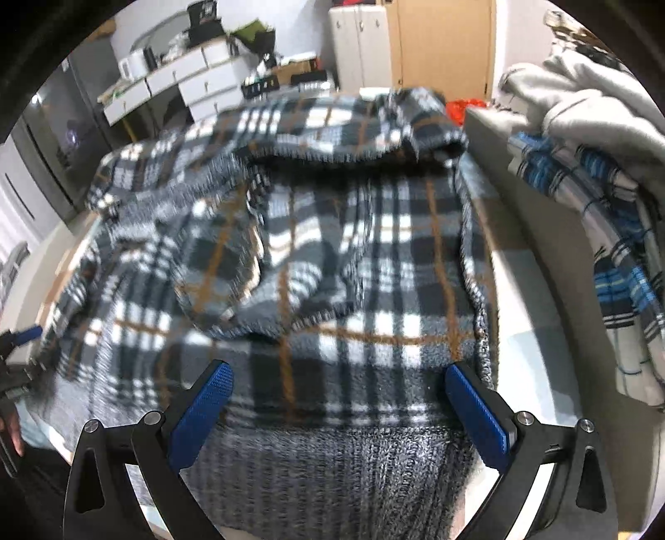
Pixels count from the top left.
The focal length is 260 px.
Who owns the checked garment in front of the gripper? The photo can't tell me that.
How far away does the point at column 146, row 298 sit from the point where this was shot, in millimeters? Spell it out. one hundred twenty-six millimetres
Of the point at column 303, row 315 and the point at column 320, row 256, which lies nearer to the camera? the point at column 303, row 315
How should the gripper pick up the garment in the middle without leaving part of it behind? Pinch a thick fold with both layers between the fingers, then lift slowly so the soft fabric doesn't slip out.
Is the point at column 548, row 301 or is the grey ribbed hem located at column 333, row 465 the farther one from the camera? the point at column 548, row 301
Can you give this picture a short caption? Gripper facing a crumpled plaid garment
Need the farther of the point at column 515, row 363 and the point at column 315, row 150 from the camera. the point at column 315, row 150
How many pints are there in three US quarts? Three US quarts make six US pints, since each quart holds two pints.
